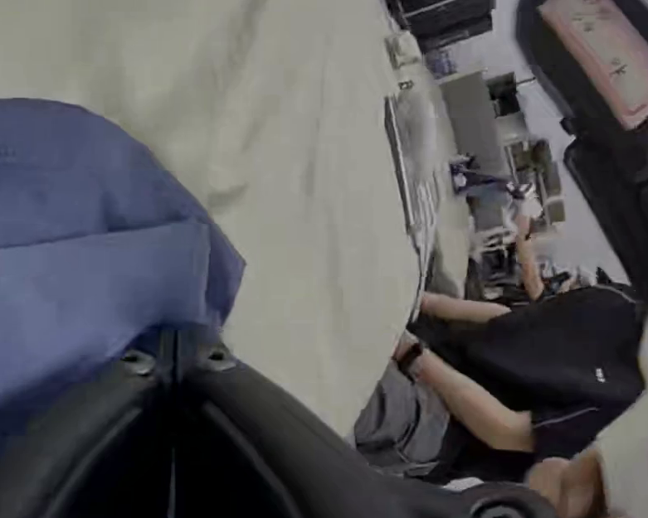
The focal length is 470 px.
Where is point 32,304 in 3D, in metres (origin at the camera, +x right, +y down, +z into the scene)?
(-0.059, 0.013, 0.087)

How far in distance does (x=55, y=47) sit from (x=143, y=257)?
0.206ft

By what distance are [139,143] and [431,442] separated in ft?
2.46

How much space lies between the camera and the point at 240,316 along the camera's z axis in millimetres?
195

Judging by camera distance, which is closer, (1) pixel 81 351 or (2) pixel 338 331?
(1) pixel 81 351

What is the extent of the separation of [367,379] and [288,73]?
22.9cm

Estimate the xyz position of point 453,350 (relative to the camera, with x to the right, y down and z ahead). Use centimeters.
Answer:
(24.5, 17.5, 88.8)

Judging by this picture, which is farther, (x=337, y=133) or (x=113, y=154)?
(x=337, y=133)

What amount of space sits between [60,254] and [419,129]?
2.034ft

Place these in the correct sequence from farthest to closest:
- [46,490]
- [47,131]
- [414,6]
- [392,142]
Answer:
[414,6] → [392,142] → [47,131] → [46,490]

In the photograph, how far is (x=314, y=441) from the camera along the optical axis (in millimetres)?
78

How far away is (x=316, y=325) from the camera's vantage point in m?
0.27

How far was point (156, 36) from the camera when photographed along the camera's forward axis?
5.76 inches

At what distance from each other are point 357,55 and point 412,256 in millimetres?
238

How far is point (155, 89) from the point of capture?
14.5 centimetres

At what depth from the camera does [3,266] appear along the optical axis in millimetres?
82

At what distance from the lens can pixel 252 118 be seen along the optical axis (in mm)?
214

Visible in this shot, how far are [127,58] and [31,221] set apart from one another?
7.0 centimetres

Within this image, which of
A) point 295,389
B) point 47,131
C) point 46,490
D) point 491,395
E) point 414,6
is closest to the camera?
point 46,490

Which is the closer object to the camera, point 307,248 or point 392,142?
point 307,248

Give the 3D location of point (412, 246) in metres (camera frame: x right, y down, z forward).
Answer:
(0.105, -0.011, 0.569)

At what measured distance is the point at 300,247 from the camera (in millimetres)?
256

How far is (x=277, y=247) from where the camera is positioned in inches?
9.07
